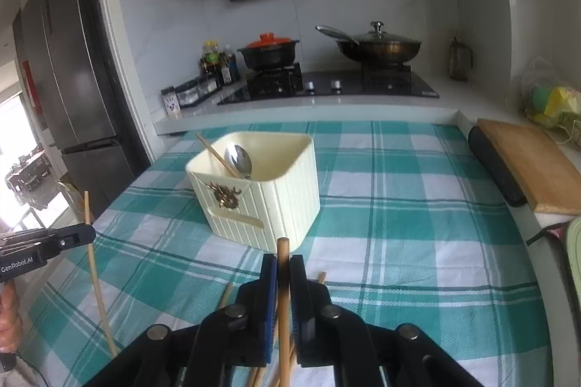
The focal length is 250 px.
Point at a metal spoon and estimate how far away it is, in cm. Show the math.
Position in the image: (238, 159)
Edges: (227, 147), (251, 172)
Apparent size = √((251 − 227)² + (172 − 147)²) = 35 px
Actual size ≈ 6.0 cm
Distance = focal length × actual size ÷ apparent size = 250 × 6.0 ÷ 35 = 42.9 cm
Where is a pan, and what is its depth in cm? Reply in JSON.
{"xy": [378, 47], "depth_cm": 66.1}
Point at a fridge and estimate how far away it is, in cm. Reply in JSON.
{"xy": [76, 88], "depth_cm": 79.5}
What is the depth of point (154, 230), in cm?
44.1
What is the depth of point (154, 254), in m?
0.39
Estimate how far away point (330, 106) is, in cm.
65.8
